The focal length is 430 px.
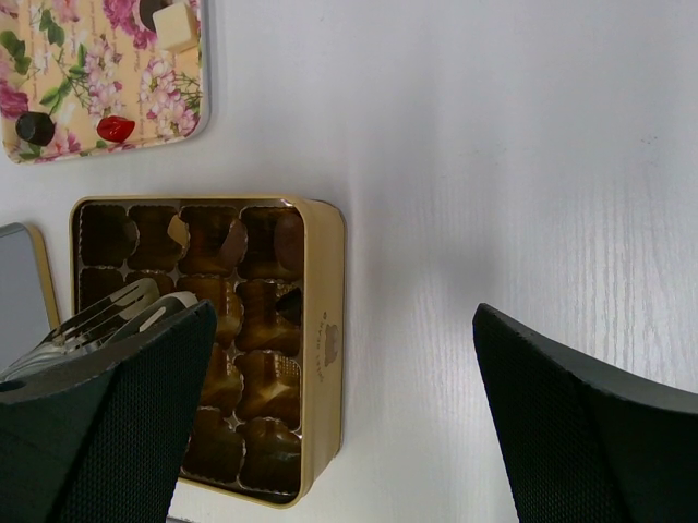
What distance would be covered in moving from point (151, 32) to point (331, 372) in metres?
0.284

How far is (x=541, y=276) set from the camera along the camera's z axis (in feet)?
0.790

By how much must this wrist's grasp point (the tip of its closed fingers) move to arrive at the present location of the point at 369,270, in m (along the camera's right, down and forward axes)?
(0.015, -0.012, 0.126)

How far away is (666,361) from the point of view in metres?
0.222

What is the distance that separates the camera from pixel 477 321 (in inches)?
5.81

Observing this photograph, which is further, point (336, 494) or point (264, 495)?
point (336, 494)

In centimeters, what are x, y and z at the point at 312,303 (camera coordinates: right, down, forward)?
(-2.1, 2.3, 23.5)

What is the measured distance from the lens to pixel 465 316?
0.843ft

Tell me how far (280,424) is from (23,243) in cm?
31.4

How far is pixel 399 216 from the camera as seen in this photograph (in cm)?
26.7

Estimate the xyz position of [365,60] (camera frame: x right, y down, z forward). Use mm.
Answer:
(10, -126, 267)

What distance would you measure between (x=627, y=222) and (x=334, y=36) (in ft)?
0.678

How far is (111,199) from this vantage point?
0.899ft

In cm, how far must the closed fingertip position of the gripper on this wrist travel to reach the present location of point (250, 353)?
12.2

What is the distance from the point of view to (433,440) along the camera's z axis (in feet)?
0.881

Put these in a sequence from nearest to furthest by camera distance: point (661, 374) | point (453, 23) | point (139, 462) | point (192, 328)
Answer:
1. point (139, 462)
2. point (192, 328)
3. point (661, 374)
4. point (453, 23)

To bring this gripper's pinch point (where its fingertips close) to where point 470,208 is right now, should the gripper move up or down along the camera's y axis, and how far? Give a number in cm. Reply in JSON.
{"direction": "up", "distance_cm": 4.9}

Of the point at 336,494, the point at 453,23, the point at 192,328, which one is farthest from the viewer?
the point at 336,494

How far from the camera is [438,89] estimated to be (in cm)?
25.3

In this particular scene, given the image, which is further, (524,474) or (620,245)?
(620,245)

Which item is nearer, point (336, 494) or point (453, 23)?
point (453, 23)

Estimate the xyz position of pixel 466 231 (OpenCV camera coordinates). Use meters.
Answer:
(0.069, -0.018, 0.253)

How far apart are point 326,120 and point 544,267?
16.2 cm

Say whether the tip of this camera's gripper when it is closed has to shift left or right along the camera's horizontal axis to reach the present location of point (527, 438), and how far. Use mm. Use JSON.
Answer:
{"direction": "right", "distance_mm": 47}

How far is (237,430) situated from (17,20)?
1.313ft

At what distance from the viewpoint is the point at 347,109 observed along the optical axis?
0.274m

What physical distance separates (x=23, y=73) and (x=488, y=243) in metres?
0.417
